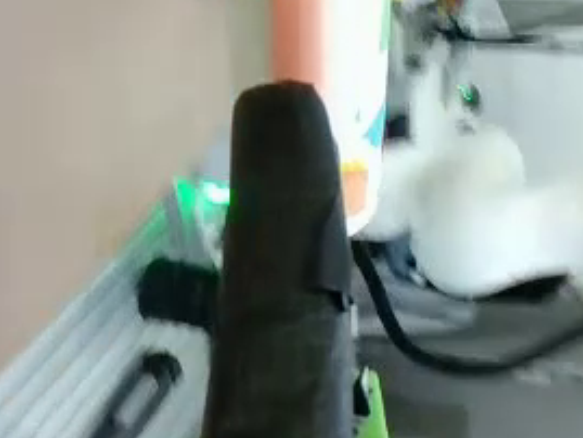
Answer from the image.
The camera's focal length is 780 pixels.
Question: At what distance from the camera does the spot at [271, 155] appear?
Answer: 5.4 in

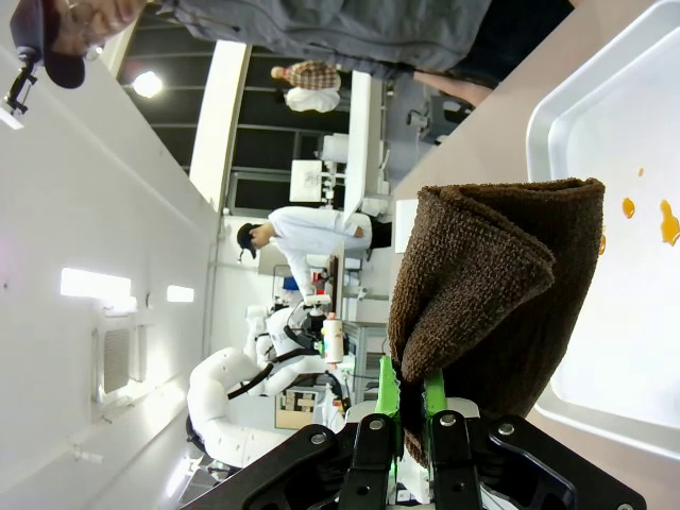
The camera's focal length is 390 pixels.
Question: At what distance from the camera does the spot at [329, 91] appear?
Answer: 192.1 in

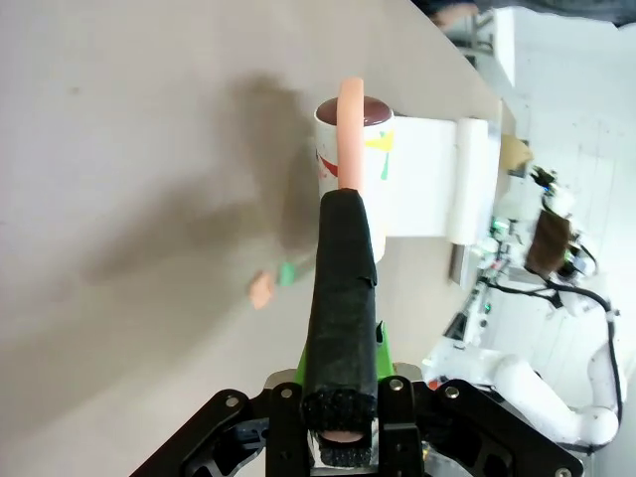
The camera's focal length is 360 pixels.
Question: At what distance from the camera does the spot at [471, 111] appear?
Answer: 24.3 in

